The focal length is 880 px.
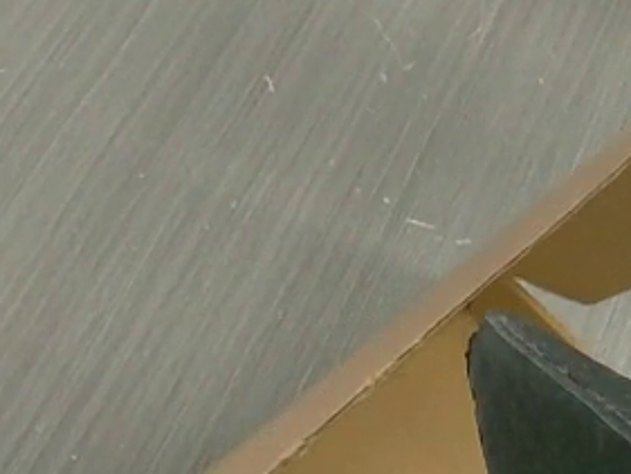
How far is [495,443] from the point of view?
0.454 ft

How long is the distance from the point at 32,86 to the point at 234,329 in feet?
0.745

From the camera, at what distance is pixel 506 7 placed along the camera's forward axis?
0.578 metres

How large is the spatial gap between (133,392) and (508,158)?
257 millimetres

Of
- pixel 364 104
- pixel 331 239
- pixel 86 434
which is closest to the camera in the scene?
pixel 86 434

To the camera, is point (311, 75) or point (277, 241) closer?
point (277, 241)

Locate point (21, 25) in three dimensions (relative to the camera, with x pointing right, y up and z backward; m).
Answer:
(-0.209, 0.150, -0.604)

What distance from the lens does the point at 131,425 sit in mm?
480

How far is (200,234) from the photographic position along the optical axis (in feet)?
1.725

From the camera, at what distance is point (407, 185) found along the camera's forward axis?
530 millimetres

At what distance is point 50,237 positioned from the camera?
20.94 inches

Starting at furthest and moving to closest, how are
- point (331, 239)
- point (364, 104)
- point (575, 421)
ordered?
point (364, 104), point (331, 239), point (575, 421)

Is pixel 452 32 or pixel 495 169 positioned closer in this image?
pixel 495 169

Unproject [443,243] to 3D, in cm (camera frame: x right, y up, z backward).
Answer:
(7.2, -0.4, -51.3)

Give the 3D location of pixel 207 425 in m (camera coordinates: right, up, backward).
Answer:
(-0.059, -0.102, -0.478)

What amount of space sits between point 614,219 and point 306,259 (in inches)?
8.65

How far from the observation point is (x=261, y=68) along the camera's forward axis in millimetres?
573

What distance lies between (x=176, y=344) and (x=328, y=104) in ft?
0.588

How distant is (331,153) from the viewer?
1.779ft

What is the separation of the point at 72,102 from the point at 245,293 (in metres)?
0.184

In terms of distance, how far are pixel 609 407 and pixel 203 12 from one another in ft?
1.759

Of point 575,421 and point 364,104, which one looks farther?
point 364,104

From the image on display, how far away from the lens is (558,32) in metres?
0.567
